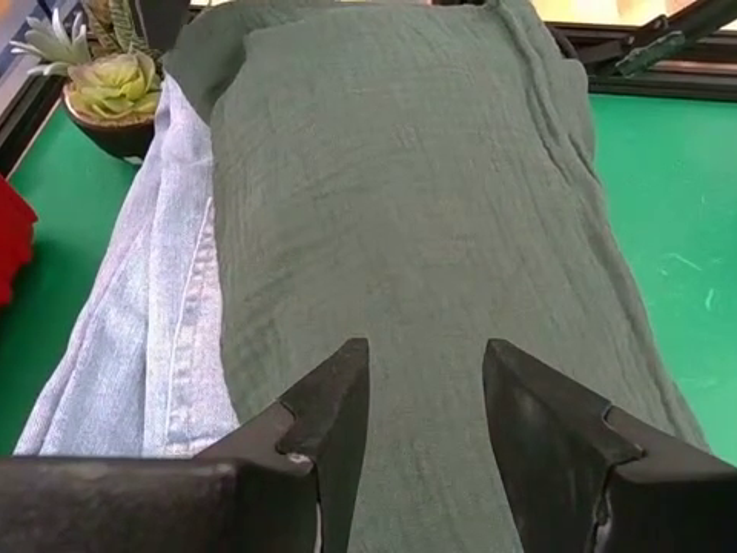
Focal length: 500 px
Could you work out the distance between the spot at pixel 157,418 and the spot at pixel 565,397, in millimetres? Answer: approx 179 millimetres
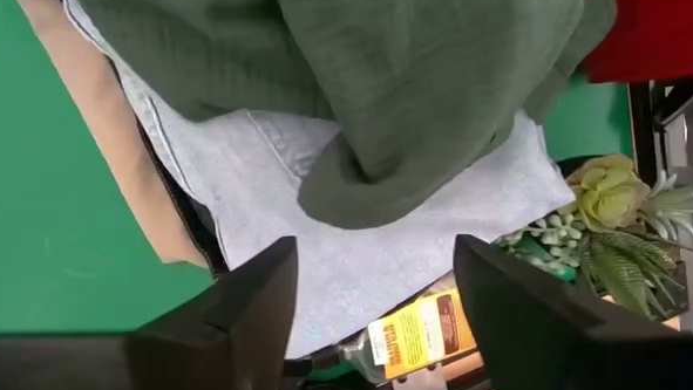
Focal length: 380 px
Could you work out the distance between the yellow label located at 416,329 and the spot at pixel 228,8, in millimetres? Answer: approx 270 millimetres
